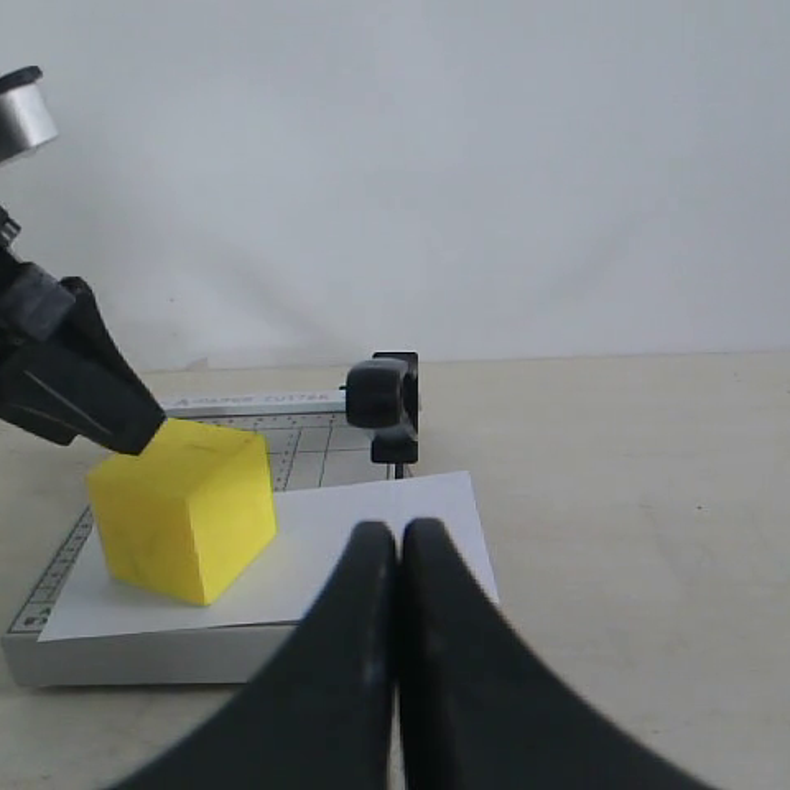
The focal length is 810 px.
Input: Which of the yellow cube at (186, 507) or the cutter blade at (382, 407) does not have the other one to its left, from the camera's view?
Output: the yellow cube
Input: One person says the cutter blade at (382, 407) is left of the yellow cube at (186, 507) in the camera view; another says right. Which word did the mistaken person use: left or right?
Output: left
